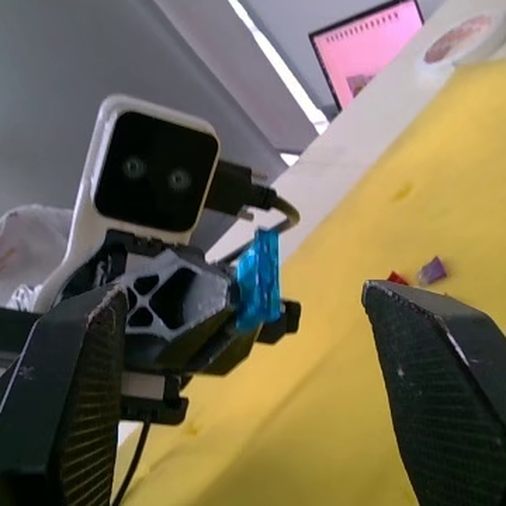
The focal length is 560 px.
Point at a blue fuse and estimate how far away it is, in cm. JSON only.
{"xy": [257, 270], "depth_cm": 11.0}
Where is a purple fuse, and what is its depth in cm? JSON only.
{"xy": [432, 273], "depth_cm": 36.4}
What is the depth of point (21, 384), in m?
0.067
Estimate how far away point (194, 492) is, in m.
0.373
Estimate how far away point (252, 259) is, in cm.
11.2
